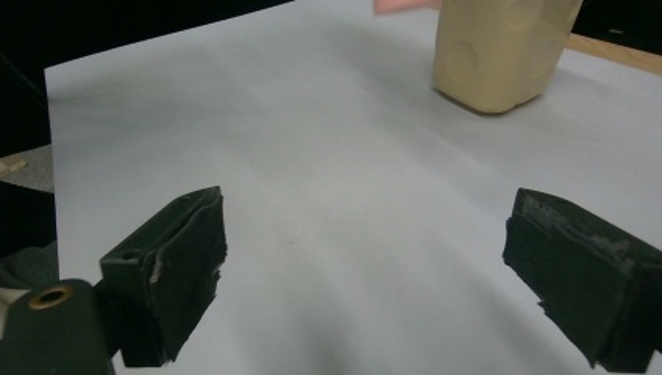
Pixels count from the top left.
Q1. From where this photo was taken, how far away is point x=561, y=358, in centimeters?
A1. Point x=561, y=358 sits about 15.1cm away.

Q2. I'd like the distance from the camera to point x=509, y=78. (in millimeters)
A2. The camera is 257mm from point x=509, y=78.

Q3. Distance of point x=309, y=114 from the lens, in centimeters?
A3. 31.4cm from the camera.

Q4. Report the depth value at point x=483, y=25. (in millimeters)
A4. I'd estimate 245mm.

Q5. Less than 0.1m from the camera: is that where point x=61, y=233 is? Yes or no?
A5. no

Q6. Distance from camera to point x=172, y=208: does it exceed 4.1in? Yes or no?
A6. no

